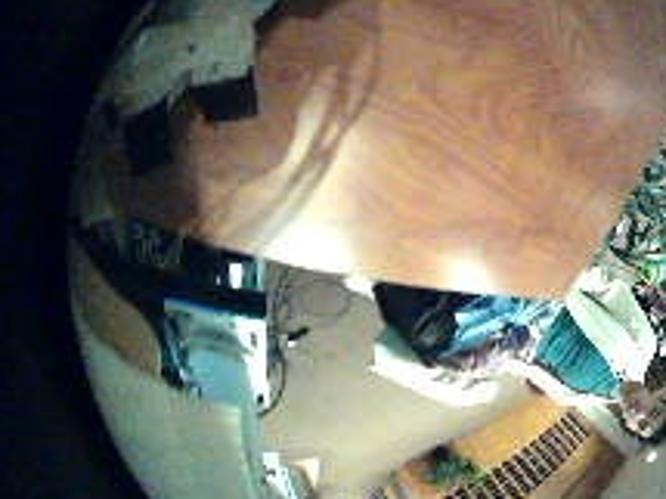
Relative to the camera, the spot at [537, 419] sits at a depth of 2.73 metres.
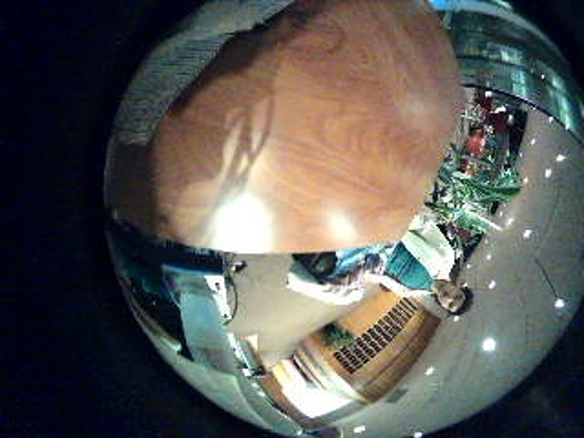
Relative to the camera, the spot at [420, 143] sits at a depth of 0.26 metres.
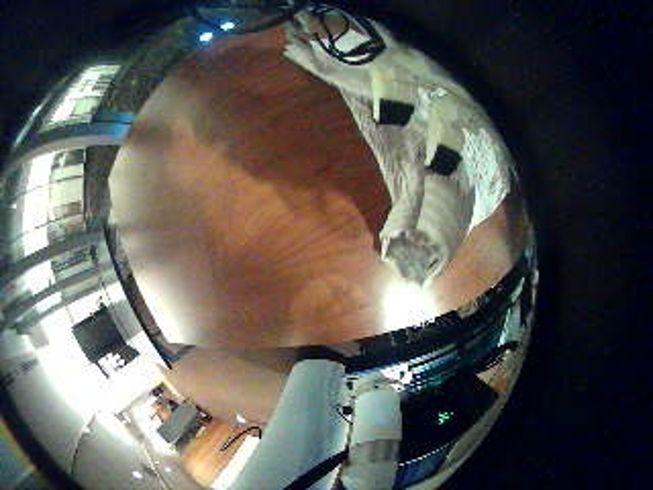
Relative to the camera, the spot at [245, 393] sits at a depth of 1.85 metres.
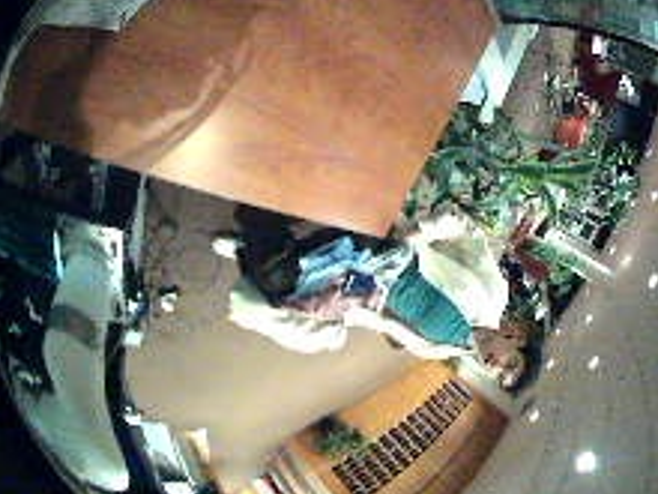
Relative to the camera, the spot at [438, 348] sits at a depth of 0.84 metres.
